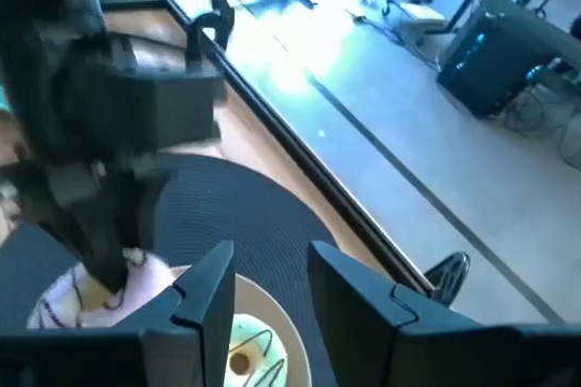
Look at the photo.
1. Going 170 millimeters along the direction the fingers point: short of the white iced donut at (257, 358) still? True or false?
false
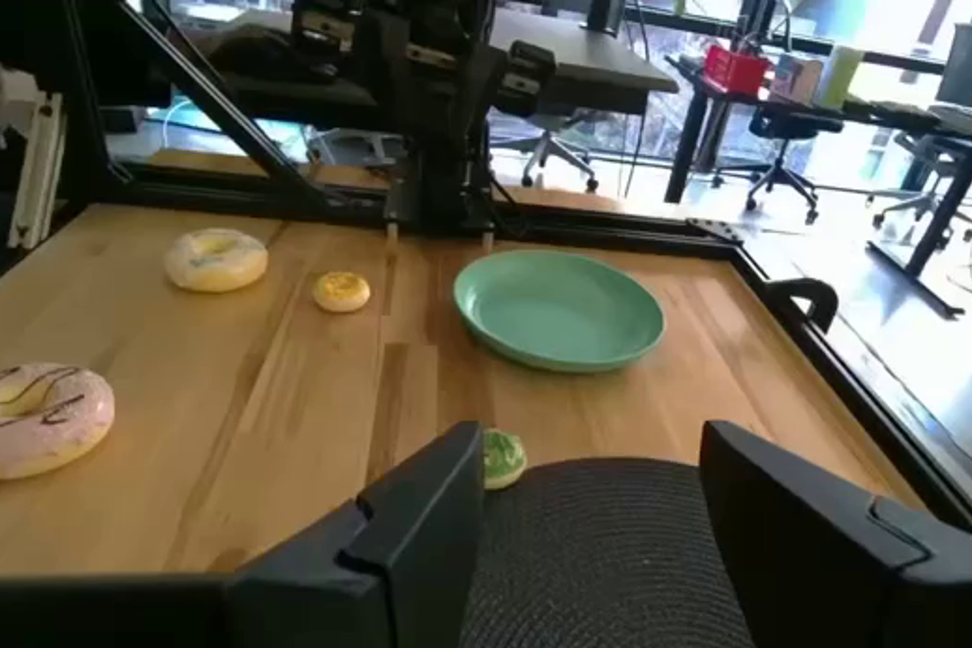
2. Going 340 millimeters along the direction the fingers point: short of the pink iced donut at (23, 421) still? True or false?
false
